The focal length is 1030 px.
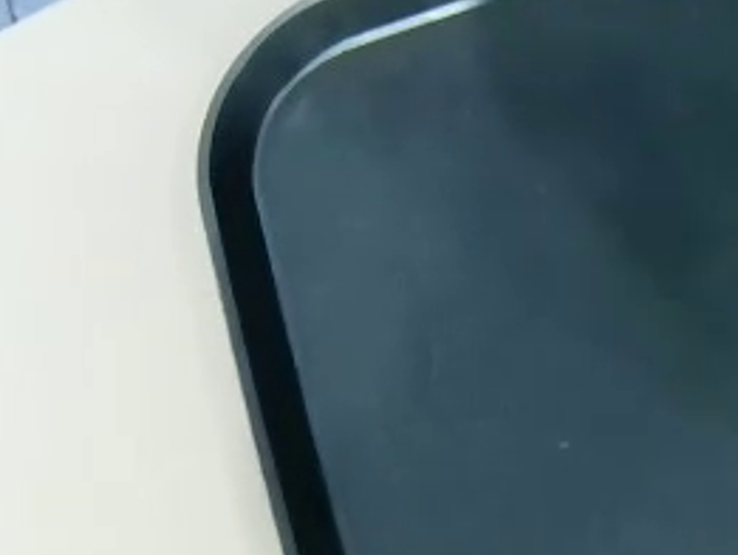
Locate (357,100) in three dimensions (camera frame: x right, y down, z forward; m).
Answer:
(-0.005, -0.057, 0.328)

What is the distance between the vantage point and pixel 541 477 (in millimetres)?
276

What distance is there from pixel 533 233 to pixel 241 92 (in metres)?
0.106

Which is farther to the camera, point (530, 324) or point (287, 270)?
point (287, 270)

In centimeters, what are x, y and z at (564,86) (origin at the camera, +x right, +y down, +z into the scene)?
(5.9, -6.0, 31.1)

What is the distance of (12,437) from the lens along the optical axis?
0.329 m

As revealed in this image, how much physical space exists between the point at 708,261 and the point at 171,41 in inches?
7.94

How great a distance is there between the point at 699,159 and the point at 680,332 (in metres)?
0.054

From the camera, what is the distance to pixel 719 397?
27.0 cm

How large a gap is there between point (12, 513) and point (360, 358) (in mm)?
129

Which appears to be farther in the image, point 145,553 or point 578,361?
point 145,553

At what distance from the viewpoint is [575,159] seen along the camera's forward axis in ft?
0.993

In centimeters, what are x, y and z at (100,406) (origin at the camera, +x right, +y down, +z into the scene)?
(-8.8, 3.9, 32.4)

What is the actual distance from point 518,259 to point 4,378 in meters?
0.177

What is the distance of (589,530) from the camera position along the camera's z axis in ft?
0.881

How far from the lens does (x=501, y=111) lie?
31.4 cm

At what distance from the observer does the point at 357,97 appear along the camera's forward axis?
328mm

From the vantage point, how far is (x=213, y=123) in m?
0.326

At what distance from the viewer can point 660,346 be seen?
0.279 metres

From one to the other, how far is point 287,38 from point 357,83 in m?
0.029
